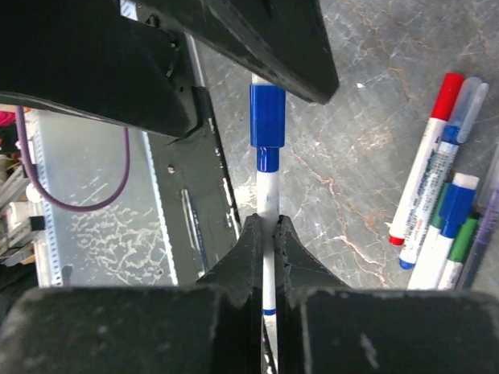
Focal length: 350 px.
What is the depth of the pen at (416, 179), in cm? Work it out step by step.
Physical span ≈ 12.2 cm
Edge pixels: (393, 244), (455, 73)
Apparent span = sqrt((455 - 393)^2 + (244 - 73)^2) = 182 px
Distance = focal length * physical span / apparent span = 350 * 12.2 / 182 = 23.5 cm
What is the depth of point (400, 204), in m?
0.248
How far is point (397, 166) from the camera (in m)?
0.257
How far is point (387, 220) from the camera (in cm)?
26.2
